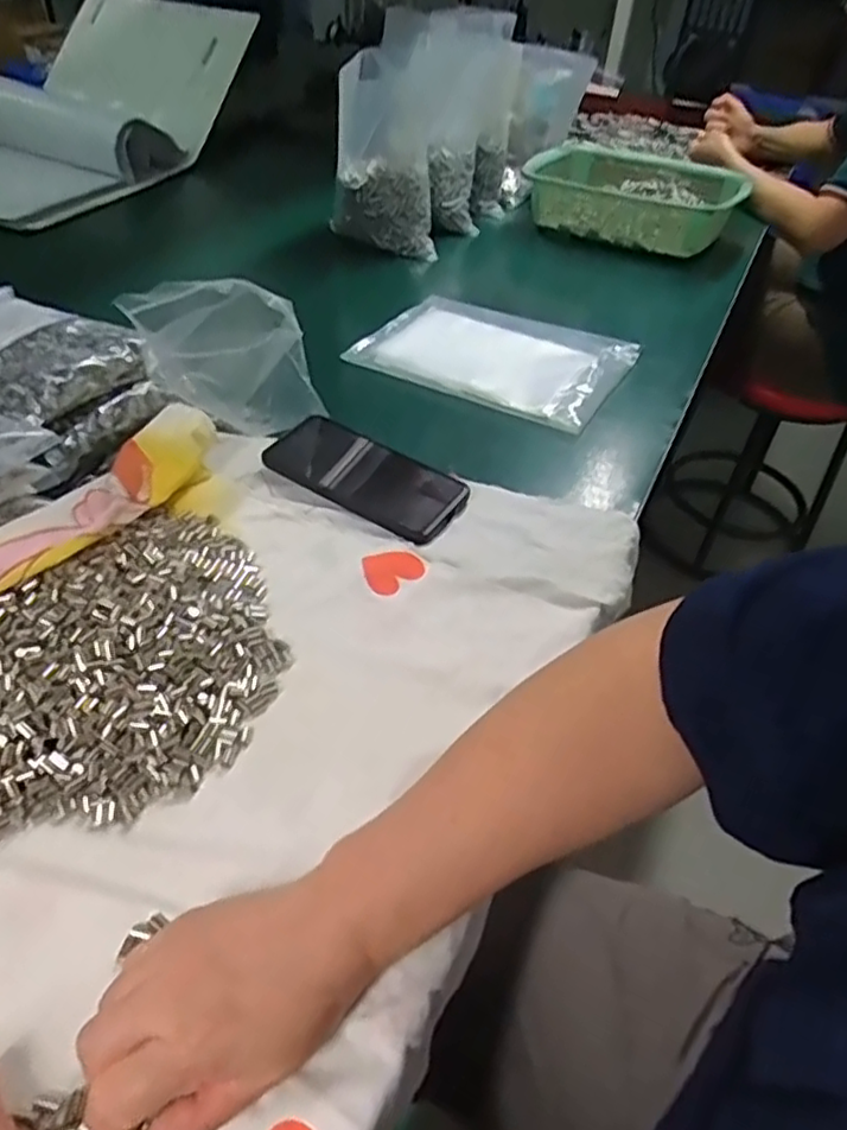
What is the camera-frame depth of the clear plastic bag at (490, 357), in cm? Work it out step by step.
Edge pixels: (359, 340), (606, 400)
Physical span parallel to the image plane ~ 26.7 cm
Apparent span = sqrt((606 - 359)**2 + (400 - 340)**2) = 254 px
Focal length ~ 740 px
Distance = focal length * physical span / apparent span = 740 * 26.7 / 254 = 77.8 cm
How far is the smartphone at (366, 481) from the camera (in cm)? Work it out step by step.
Edge pixels: (284, 435), (452, 519)
Physical span parallel to the image plane ~ 15.6 cm
Apparent span = sqrt((452 - 284)**2 + (519 - 435)**2) = 188 px
Distance = focal length * physical span / apparent span = 740 * 15.6 / 188 = 61.4 cm
